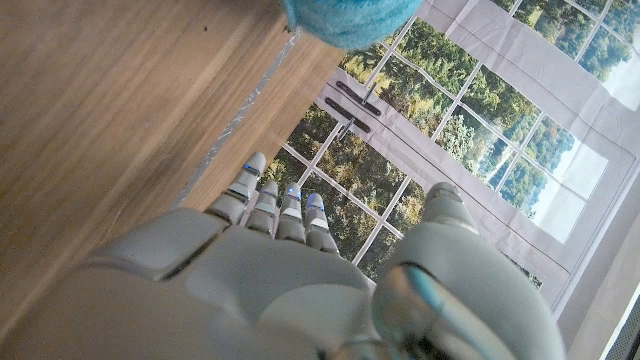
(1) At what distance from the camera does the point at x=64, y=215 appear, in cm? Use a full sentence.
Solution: Measured from the camera, the point at x=64, y=215 is 13.0 centimeters away.
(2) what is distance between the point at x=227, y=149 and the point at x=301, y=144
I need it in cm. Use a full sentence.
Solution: Taking depth into account, the point at x=227, y=149 and the point at x=301, y=144 are 25.9 centimeters apart.
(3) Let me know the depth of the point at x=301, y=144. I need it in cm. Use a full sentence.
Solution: The distance from the camera to the point at x=301, y=144 comes out to 51.6 centimeters.
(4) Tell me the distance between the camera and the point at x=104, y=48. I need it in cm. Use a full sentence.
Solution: The range from the camera to the point at x=104, y=48 is 10.0 centimeters.
